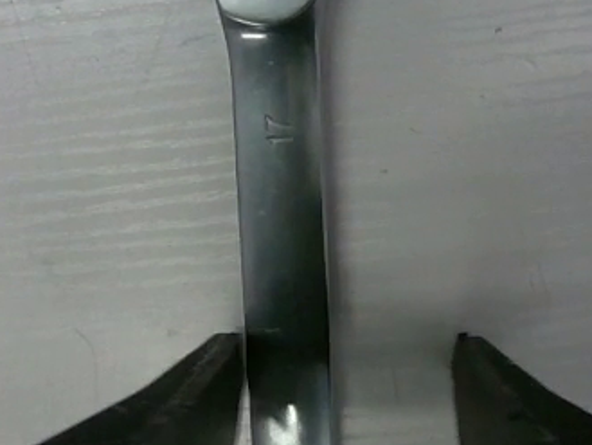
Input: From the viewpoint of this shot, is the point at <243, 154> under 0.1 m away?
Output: no
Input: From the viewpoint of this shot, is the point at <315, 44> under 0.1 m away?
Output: no
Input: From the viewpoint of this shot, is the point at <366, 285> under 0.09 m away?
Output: no
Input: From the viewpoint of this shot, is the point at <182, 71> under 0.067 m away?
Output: no
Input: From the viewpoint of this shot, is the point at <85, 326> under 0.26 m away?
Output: yes
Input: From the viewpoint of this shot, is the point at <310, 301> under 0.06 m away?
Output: no
